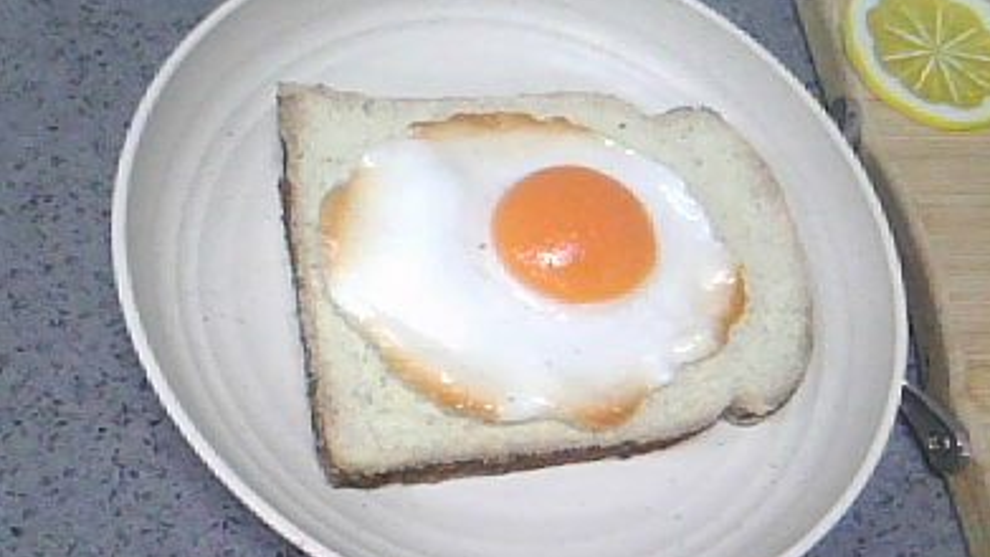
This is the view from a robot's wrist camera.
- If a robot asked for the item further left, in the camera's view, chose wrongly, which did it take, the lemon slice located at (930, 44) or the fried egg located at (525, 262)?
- the lemon slice
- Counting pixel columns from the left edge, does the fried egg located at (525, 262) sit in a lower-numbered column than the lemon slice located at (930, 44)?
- yes
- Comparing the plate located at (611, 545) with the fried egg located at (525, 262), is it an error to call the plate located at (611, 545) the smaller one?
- yes
